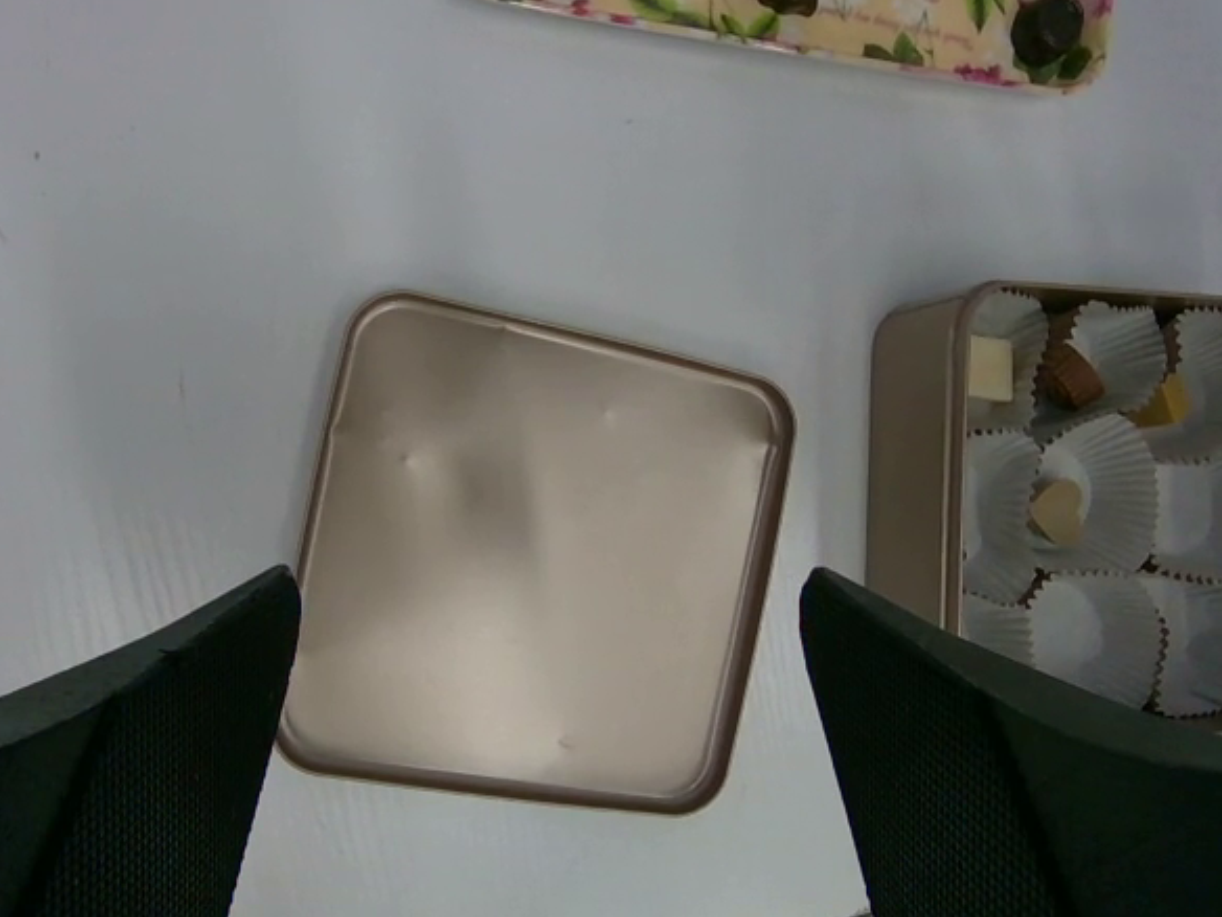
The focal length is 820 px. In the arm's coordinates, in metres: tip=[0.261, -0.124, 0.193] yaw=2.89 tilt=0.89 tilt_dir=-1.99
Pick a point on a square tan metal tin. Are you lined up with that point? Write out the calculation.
Square tan metal tin: pixel (545, 526)
Where the gripper would land, going straight down: (458, 535)
Error right in the image: about 0.034 m
Error up in the image: about 0.003 m
Image right, in the arm's axes = (cos(yaw), sin(yaw)) = (cos(2.89), sin(2.89)) = (-0.969, 0.249)
Image up, in the arm's axes = (-sin(yaw), cos(yaw)) = (-0.249, -0.969)
Move = error right * image right + error up * image up = 0.034 * (-0.969, 0.249) + 0.003 * (-0.249, -0.969) = (-0.034, 0.006) m
Target = tip + move = (0.261, -0.124) + (-0.034, 0.006) = (0.227, -0.118) m
Length of the move = sqrt((-0.034)^2 + 0.006^2) = 0.035 m
Lined up (within 0.02 m)? 0.035 >= 0.02, so no
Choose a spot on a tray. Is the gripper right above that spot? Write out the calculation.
Tray: pixel (930, 30)
Where the gripper would land, going straight down: (458, 535)
Error right in the image: about 0.204 m
Error up in the image: about 0.220 m
Image right, in the arm's axes = (cos(yaw), sin(yaw)) = (cos(2.89), sin(2.89)) = (-0.969, 0.249)
Image up, in the arm's axes = (-sin(yaw), cos(yaw)) = (-0.249, -0.969)
Move = error right * image right + error up * image up = 0.204 * (-0.969, 0.249) + 0.220 * (-0.249, -0.969) = (-0.252, -0.162) m
Target = tip + move = (0.261, -0.124) + (-0.252, -0.162) = (0.009, -0.286) m
Length of the move = sqrt((-0.252)^2 + (-0.162)^2) = 0.300 m
Lined up (within 0.02 m)? 0.300 >= 0.02, so no
